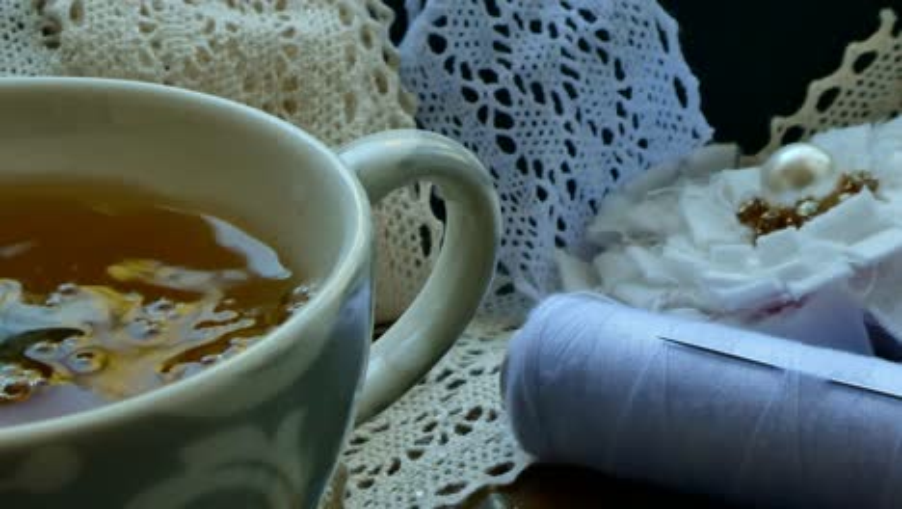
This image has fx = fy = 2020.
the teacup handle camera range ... 330 mm
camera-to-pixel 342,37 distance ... 463 mm
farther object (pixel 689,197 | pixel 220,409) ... pixel 689,197
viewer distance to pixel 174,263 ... 303 mm
